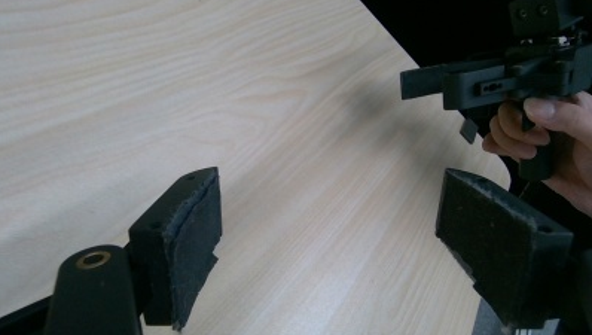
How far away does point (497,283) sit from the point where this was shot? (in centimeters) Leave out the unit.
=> 7.4
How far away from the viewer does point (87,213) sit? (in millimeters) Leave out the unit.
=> 160
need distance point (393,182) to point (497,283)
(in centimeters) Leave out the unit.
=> 21.7
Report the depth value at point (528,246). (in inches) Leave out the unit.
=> 2.6
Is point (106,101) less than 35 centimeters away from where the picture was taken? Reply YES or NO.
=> YES
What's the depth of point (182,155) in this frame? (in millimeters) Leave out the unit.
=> 199
